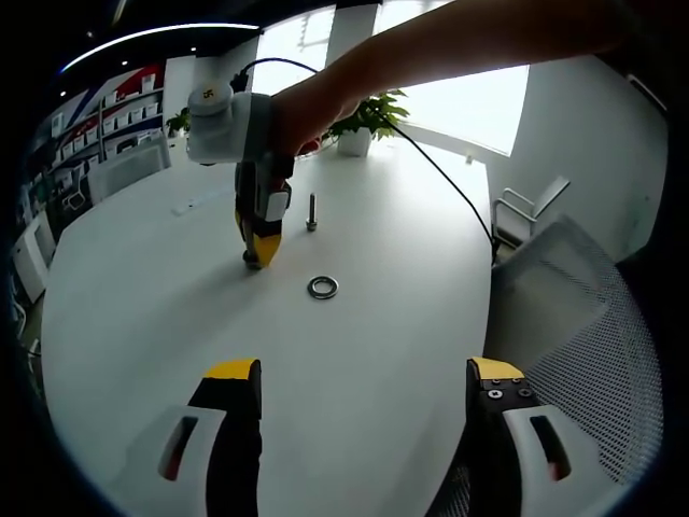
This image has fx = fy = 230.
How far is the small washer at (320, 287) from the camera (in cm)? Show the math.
Real size: about 3.6 cm
Edge pixels: (308, 287), (338, 287)
Apparent size = 338 - 308 = 30 px
Depth = focal length * real size / apparent size = 230 * 3.6 / 30 = 27.6 cm
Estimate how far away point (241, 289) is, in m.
0.246
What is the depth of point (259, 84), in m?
2.962
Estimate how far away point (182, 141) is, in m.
1.856
